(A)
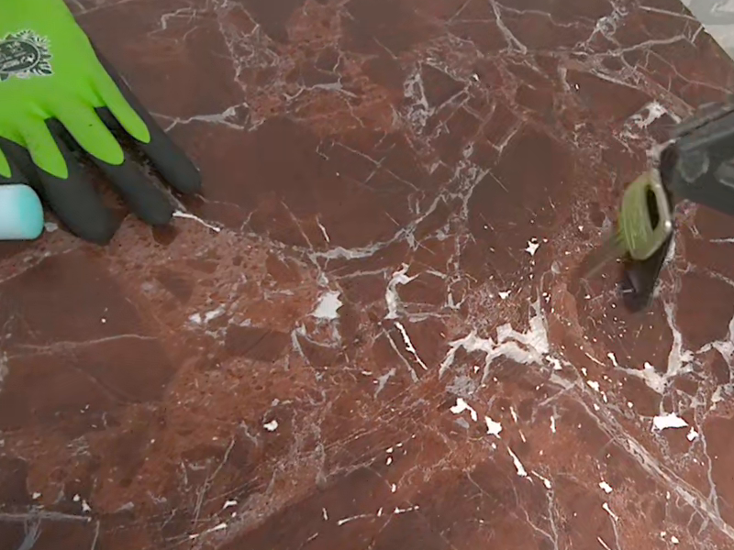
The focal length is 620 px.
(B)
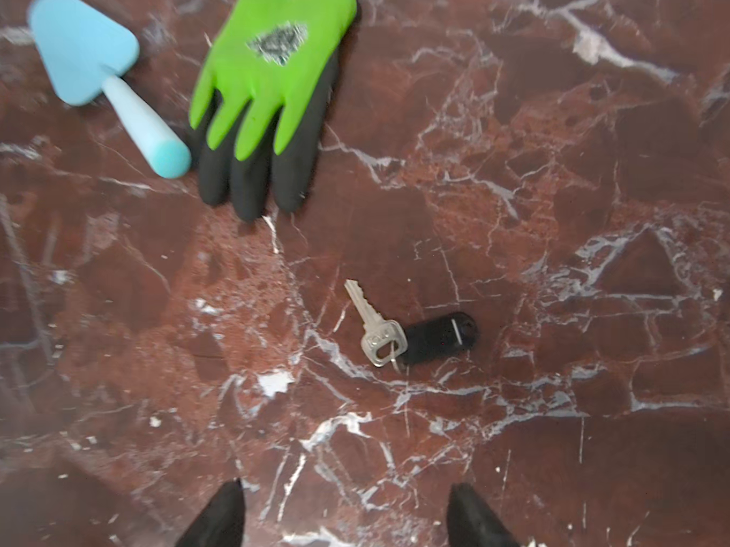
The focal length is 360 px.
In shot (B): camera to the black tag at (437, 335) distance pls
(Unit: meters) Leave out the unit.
0.213
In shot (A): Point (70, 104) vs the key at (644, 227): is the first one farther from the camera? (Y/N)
Y
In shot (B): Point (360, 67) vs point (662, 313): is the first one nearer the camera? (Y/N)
N
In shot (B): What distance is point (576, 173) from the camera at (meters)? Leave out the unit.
0.239
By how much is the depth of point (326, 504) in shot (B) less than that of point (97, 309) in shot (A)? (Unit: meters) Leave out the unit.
0.195
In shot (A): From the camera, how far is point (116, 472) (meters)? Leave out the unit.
0.345
